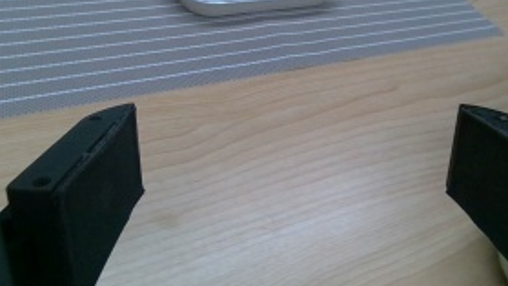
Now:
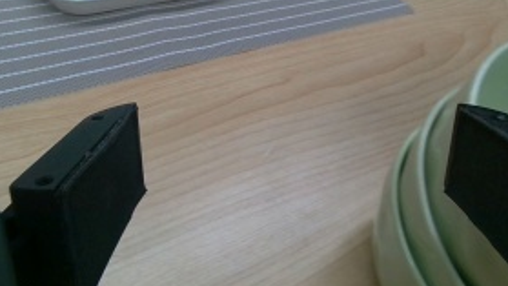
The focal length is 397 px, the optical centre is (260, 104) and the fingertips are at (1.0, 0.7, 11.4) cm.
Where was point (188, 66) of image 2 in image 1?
[306, 68]
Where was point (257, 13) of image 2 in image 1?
[361, 26]
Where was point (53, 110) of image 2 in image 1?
[196, 98]
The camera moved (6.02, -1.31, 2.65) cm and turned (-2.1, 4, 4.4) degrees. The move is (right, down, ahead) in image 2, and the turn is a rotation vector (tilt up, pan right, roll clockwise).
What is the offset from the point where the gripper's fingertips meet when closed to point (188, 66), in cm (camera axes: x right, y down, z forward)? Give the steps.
Match in image 1: (306, 68)
Lens distortion: small
Without the rotation = (306, 68) rotated by (2.1, -4, -4.4) degrees = (275, 51)
Parallax in x = 275 - 188 = 87 px
Pixels from centre = 275 - 260 = 15 px
Depth = (focal length * move right - pixels from centre * move ahead) / parallax = (397 * 6.02 - 15 * 2.65) / 87 = (2389.94 - 39.75) / 87 = 2350.19 / 87 = 27.0 cm
Right of the camera = (x - centre x) * depth / focal length = (188 - 260) * 27.0 / 397 = -4.9 cm
Down from the camera = (y - centre y) * depth / focal length = (66 - 104) * 27.0 / 397 = -2.6 cm
From the fingertips = (right, down, depth) - fingertips = (-4.9, -2.6, 27.0) - (1.0, 0.7, 11.4) = (-5.9, -3.3, 15.6) cm
Between the fingers? no
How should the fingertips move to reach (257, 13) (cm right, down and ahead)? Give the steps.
Match in image 1: (361, 26)
Lens distortion: small
Without the rotation = (361, 26) rotated by (2.1, -4, -4.4) degrees = (326, 6)
Parallax in x = 326 - 257 = 69 px
Pixels from centre = 326 - 260 = 66 px
Depth = (focal length * move right - pixels from centre * move ahead) / parallax = (397 * 6.02 - 66 * 2.65) / 69 = (2389.94 - 174.9) / 69 = 2215.04 / 69 = 32.1 cm
Right of the camera = (x - centre x) * depth / focal length = (257 - 260) * 32.1 / 397 = -0.2 cm
Down from the camera = (y - centre y) * depth / focal length = (13 - 104) * 32.1 / 397 = -7.4 cm
From the fingertips = (right, down, depth) - fingertips = (-0.2, -7.4, 32.1) - (1.0, 0.7, 11.4) = (-1.2, -8.1, 20.7) cm
Between the fingers? no
